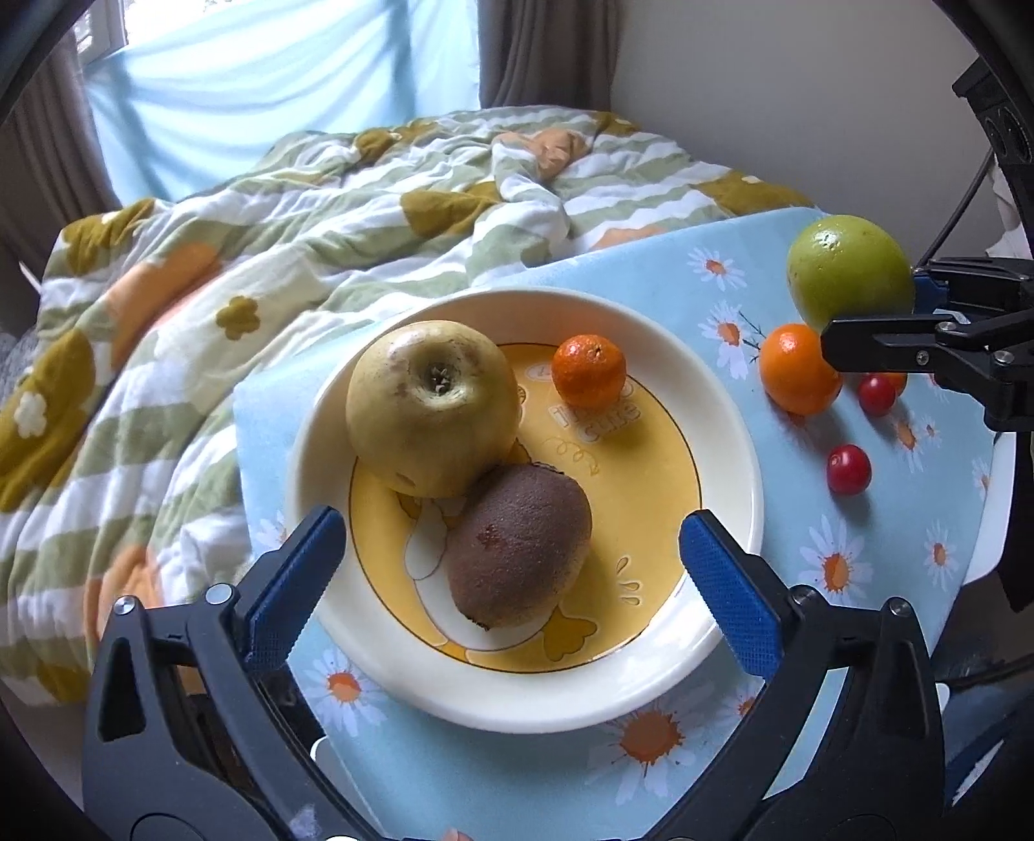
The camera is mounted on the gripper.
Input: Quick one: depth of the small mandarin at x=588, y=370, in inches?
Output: 6.9in
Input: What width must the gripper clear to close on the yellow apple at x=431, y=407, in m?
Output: 0.064m
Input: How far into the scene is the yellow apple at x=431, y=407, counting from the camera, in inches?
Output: 5.1in
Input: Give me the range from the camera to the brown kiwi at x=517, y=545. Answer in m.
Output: 0.125m
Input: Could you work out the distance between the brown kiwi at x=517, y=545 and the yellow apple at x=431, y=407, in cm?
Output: 5.4cm
